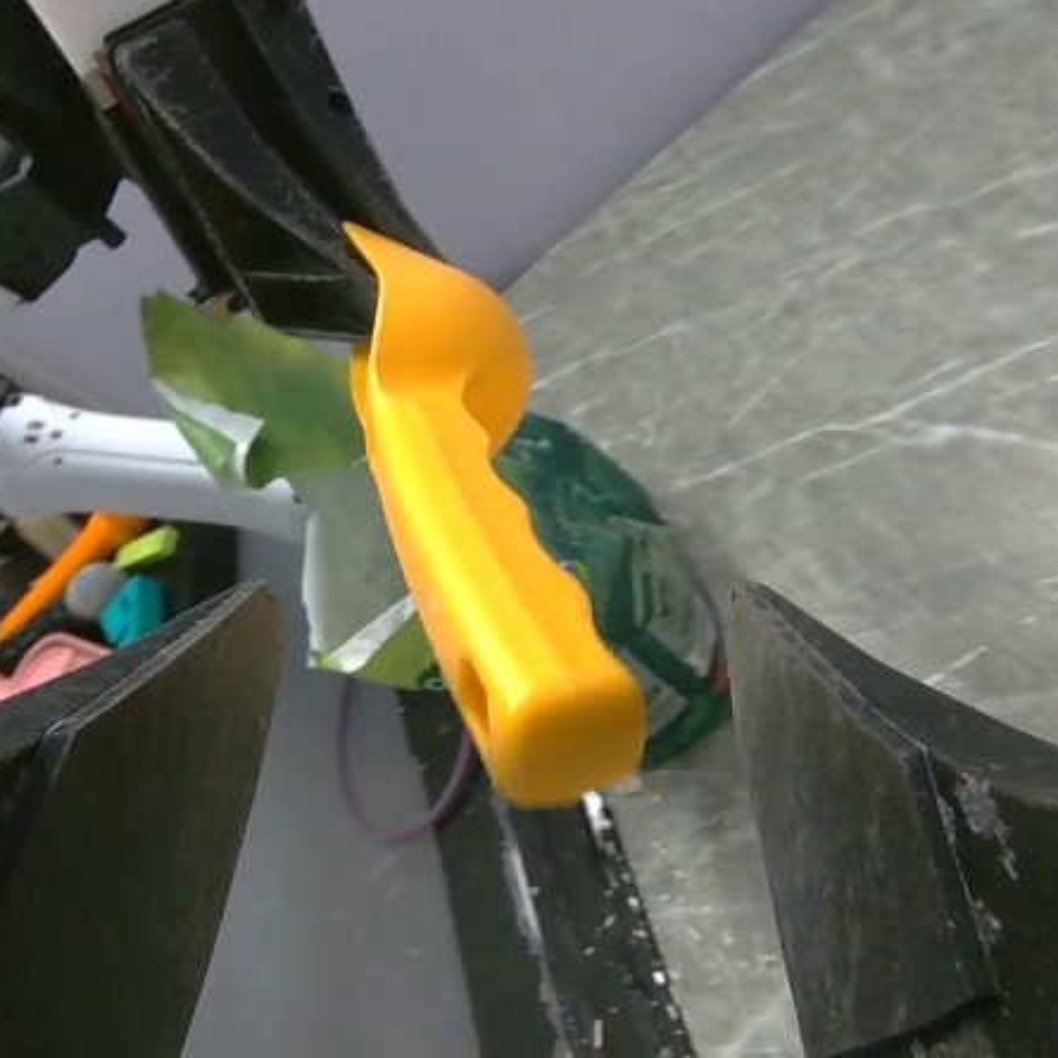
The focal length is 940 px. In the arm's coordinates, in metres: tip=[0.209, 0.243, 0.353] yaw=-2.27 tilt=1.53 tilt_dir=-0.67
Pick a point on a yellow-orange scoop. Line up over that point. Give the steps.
Yellow-orange scoop: pixel (552, 707)
Where the gripper would land: (502, 598)
Error right in the image: about 0.012 m
Error up in the image: about -0.022 m
Image right, in the arm's axes = (cos(yaw), sin(yaw)) = (cos(-2.27), sin(-2.27)) = (-0.644, -0.765)
Image up, in the arm's axes = (-sin(yaw), cos(yaw)) = (0.765, -0.644)
Move = error right * image right + error up * image up = 0.012 * (-0.644, -0.765) + (-0.022) * (0.765, -0.644) = (-0.025, 0.005) m
Target = tip + move = (0.209, 0.243) + (-0.025, 0.005) = (0.184, 0.248) m
Distance to move = sqrt((-0.025)^2 + 0.005^2) = 0.025 m
Already lined up (within 0.02 m)? 0.025 >= 0.02, so no
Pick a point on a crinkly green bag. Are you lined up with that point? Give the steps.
Crinkly green bag: pixel (229, 379)
Where the gripper would land: (502, 598)
Error right in the image: about -0.206 m
Error up in the image: about 0.207 m
Image right, in the arm's axes = (cos(yaw), sin(yaw)) = (cos(-2.27), sin(-2.27)) = (-0.644, -0.765)
Image up, in the arm's axes = (-sin(yaw), cos(yaw)) = (0.765, -0.644)
Move = error right * image right + error up * image up = -0.206 * (-0.644, -0.765) + 0.207 * (0.765, -0.644) = (0.291, 0.024) m
Target = tip + move = (0.209, 0.243) + (0.291, 0.024) = (0.500, 0.267) m
Distance to move = sqrt(0.291^2 + 0.024^2) = 0.292 m
Lined up (within 0.02 m)? 0.292 >= 0.02, so no
